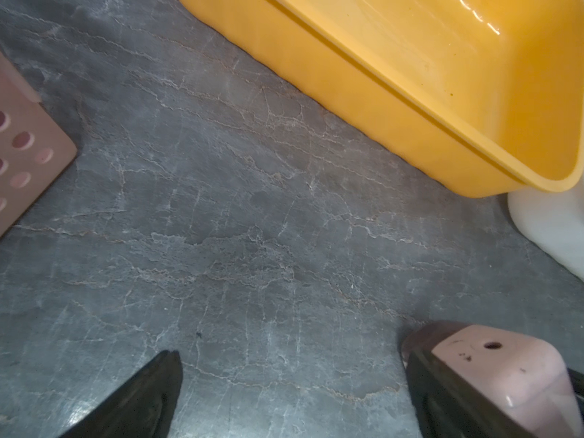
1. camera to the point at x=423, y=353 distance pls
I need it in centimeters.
8.9 cm.
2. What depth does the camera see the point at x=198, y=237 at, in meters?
About 0.162 m.
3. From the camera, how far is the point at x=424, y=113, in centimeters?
I'd say 15.7 cm.
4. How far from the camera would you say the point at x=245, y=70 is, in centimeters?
Estimated at 19.4 cm.
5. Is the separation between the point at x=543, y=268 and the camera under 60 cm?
Yes.
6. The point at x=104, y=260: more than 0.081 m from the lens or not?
Yes.
